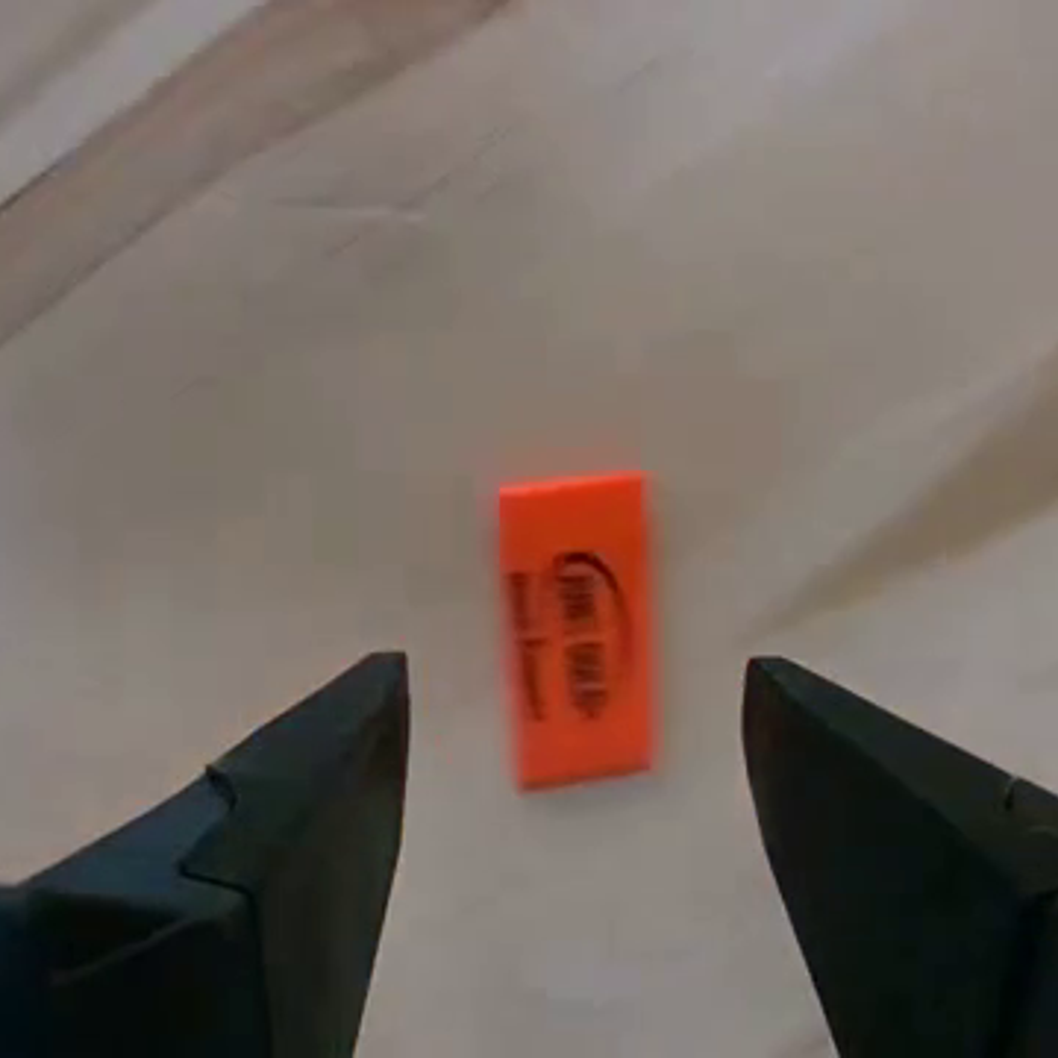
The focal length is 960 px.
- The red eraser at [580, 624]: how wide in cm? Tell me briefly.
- 2.2 cm, roughly.
